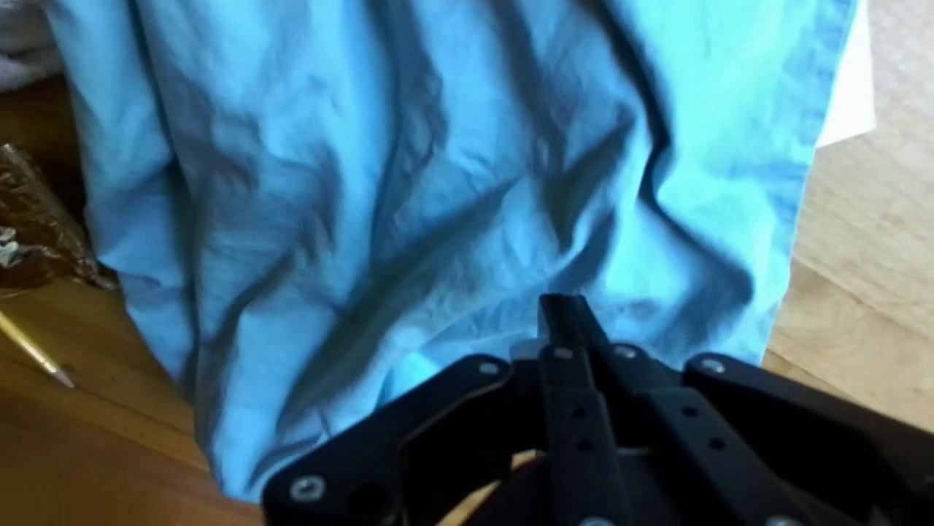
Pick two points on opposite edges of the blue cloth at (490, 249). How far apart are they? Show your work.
True size ≈ 32.4 cm
Edges: (96, 249), (790, 249)
Size in pixels = 790 − 96 = 694 px
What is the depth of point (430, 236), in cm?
22.1
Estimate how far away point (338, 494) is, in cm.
8.5
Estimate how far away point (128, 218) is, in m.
0.247
